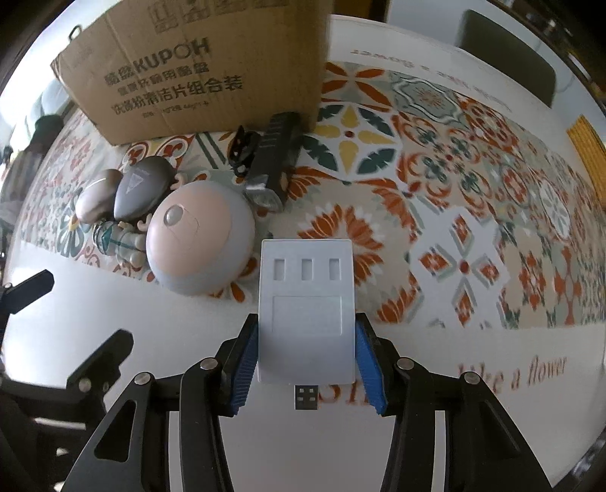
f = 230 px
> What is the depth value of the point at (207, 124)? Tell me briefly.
Depth: 0.158m.
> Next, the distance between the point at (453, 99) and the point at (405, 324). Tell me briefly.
About 0.275m apart.
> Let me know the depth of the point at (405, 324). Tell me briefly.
The camera is 0.129m from the point at (405, 324).
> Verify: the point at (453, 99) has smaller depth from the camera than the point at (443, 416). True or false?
false
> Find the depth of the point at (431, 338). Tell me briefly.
Depth: 0.126m.
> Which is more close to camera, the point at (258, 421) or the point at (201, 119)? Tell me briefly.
The point at (258, 421) is closer.
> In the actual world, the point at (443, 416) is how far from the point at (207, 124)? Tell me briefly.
I'd say 0.286m.
